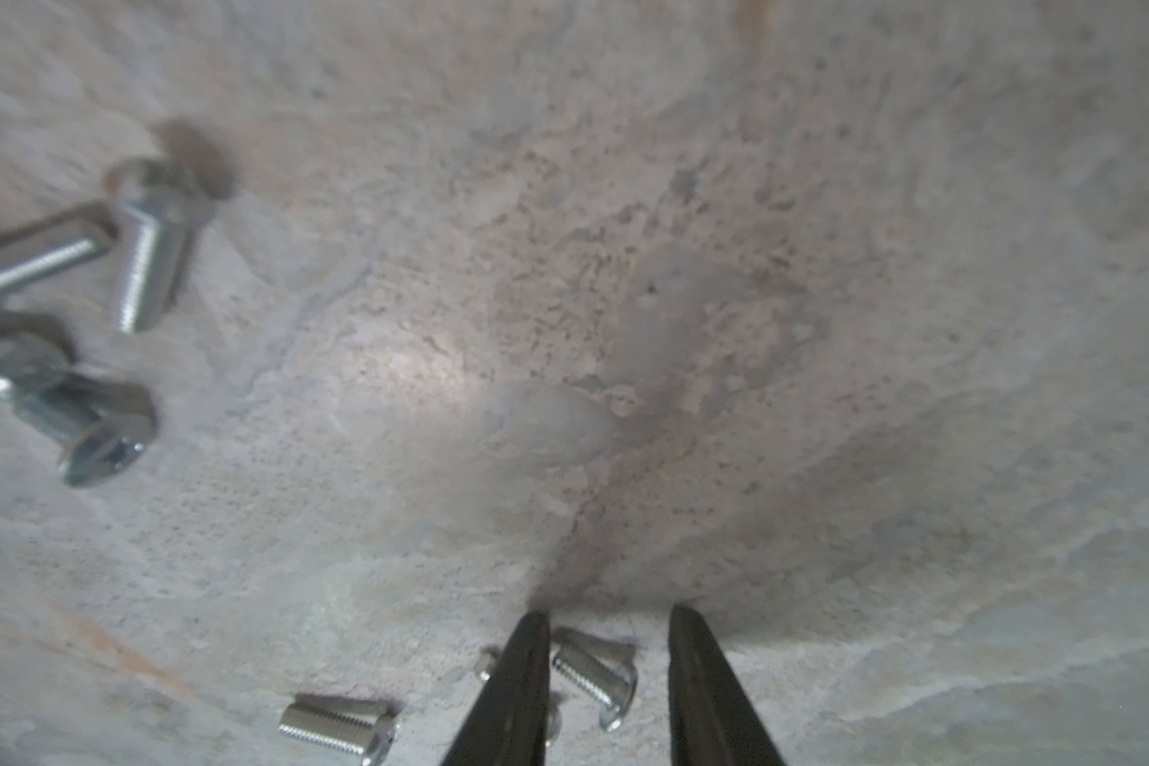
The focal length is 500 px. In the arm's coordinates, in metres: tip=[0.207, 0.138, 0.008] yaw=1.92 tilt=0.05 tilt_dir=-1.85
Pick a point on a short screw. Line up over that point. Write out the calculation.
Short screw: at (102, 443)
Going straight down, the gripper lands at: (612, 628)
Error right in the picture ≈ -0.076 m
Error up in the picture ≈ 0.044 m
Picture right, in the arm's axes = (cos(yaw), sin(yaw)) = (cos(1.92), sin(1.92)) = (-0.342, 0.940)
Picture up, in the arm's axes = (-sin(yaw), cos(yaw)) = (-0.940, -0.342)
Move = error right * picture right + error up * picture up = -0.076 * (-0.342, 0.940) + 0.044 * (-0.940, -0.342) = (-0.015, -0.086) m
Goal = tip + move = (0.207, 0.138) + (-0.015, -0.086) = (0.192, 0.052) m
Length of the move = sqrt((-0.015)^2 + (-0.086)^2) = 0.087 m
Lined up before moving (within 0.02 m)? 0.087 >= 0.02, so no
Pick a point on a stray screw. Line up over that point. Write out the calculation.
Stray screw: at (608, 683)
Going straight down, the gripper lands at: (612, 628)
Error right in the picture ≈ -0.001 m
Error up in the picture ≈ -0.011 m
Picture right, in the arm's axes = (cos(yaw), sin(yaw)) = (cos(1.92), sin(1.92)) = (-0.342, 0.940)
Picture up, in the arm's axes = (-sin(yaw), cos(yaw)) = (-0.940, -0.342)
Move = error right * picture right + error up * picture up = -0.001 * (-0.342, 0.940) + (-0.011) * (-0.940, -0.342) = (0.011, 0.003) m
Goal = tip + move = (0.207, 0.138) + (0.011, 0.003) = (0.218, 0.141) m
Length of the move = sqrt(0.011^2 + 0.003^2) = 0.011 m
Lined up before moving (within 0.02 m)? 0.011 < 0.02, so yes
